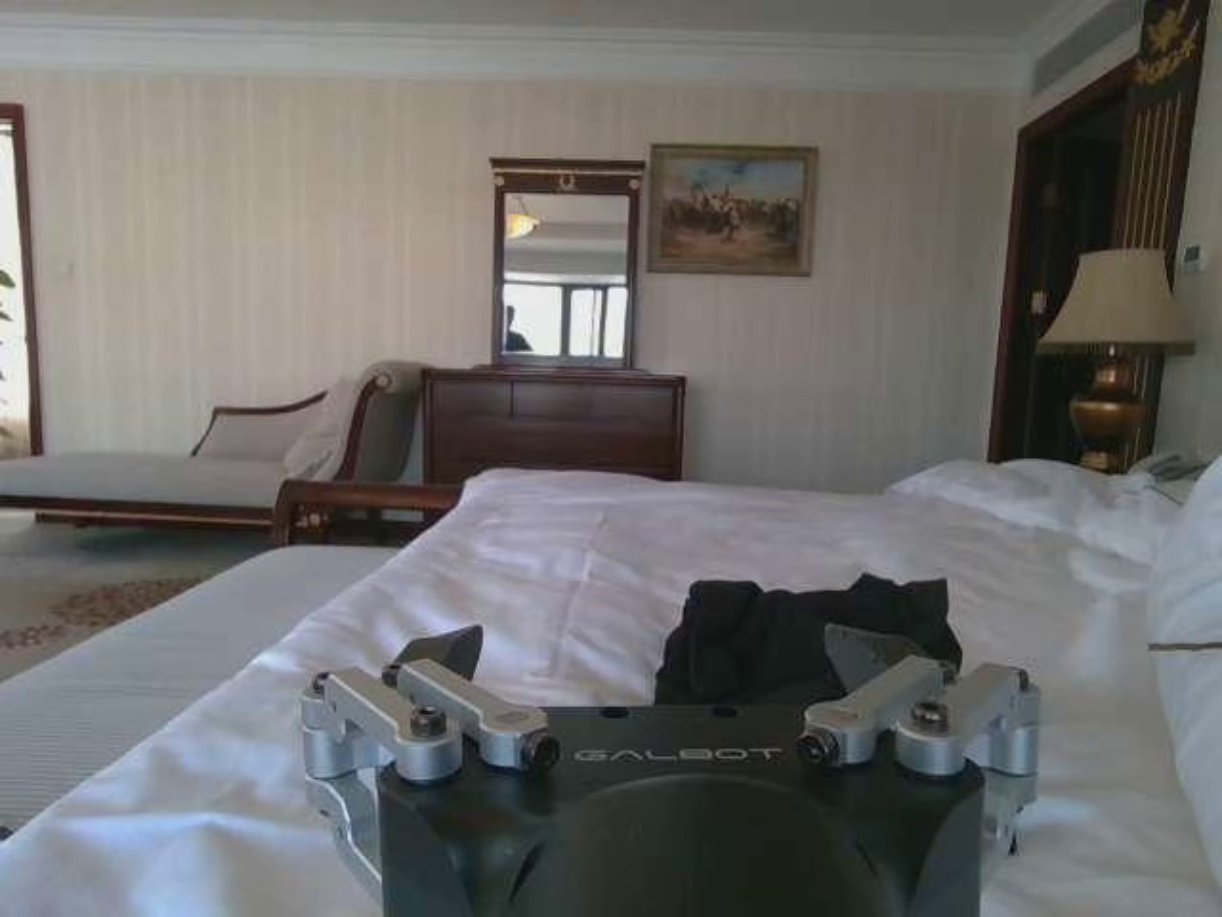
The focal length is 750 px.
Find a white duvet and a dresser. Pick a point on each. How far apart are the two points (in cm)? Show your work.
White duvet: pixel (575, 568), depth ≈ 96.2 cm
Dresser: pixel (489, 419), depth ≈ 325.0 cm
Difference in the image plane ≈ 59.5 cm
Depth difference = 325.0 - 96.2 = 228.8 cm
Straight-line distance = sqrt(difference in the image plane^2 + depth difference^2) = sqrt(59.5^2 + 228.8^2) = 236.4 cm
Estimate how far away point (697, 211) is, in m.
3.578
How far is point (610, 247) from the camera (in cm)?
357.9
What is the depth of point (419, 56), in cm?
352.6
